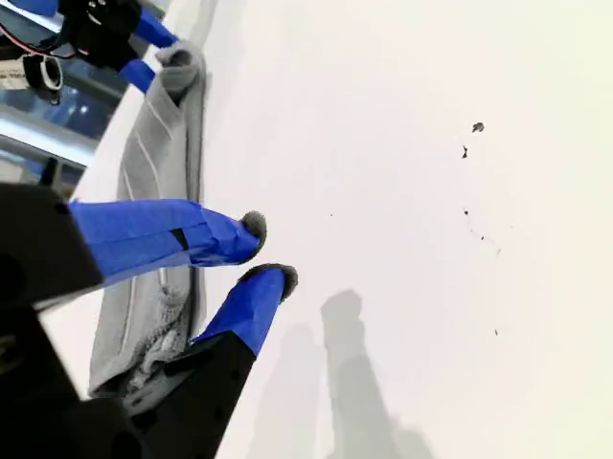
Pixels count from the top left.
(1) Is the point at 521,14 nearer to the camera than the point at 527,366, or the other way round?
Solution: The point at 527,366
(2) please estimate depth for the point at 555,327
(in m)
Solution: 0.106 m
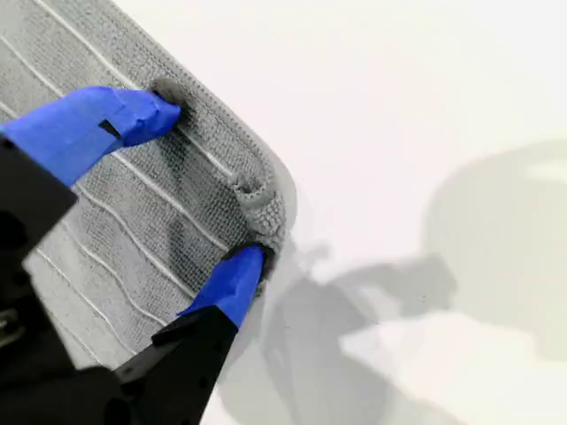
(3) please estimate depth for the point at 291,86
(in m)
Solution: 0.133 m
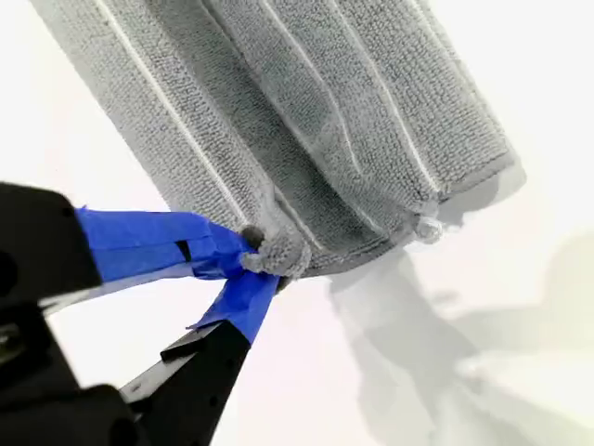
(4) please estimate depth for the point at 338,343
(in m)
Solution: 0.213 m
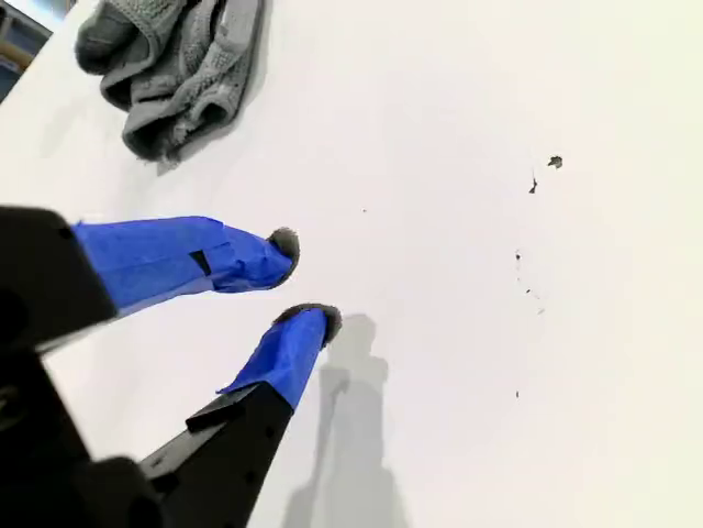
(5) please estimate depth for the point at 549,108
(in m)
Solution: 0.150 m
